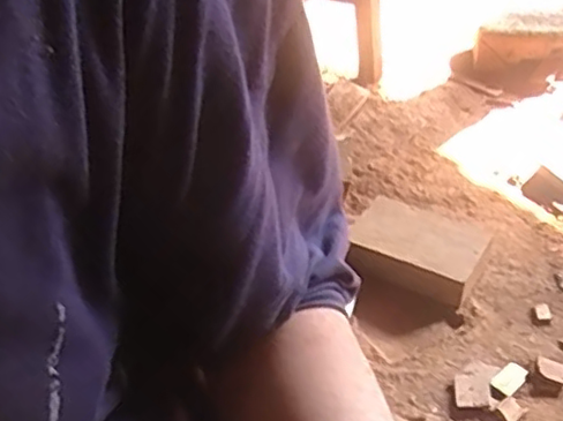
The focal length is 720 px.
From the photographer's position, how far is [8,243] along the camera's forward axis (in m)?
0.226

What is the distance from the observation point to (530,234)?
1.005 metres

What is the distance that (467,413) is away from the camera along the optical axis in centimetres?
76.2

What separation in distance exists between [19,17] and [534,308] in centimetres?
80.1

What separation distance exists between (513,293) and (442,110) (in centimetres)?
48.4

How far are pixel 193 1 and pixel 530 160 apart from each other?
995mm

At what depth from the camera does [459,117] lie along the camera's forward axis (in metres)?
1.291

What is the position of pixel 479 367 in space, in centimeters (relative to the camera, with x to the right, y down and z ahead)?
(23.5, 18.6, 81.9)

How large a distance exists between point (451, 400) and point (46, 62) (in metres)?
0.667

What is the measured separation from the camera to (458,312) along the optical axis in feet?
2.914

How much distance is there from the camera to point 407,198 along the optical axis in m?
1.052

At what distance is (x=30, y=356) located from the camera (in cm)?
24.9

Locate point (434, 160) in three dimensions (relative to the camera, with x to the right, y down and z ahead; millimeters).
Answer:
(246, -77, 1141)

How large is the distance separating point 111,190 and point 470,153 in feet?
3.250

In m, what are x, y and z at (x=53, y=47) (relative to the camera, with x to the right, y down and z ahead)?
(-0.062, -0.044, 0.215)

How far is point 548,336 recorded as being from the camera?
85.4 centimetres

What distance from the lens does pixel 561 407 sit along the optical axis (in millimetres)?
767

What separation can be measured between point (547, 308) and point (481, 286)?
0.092m
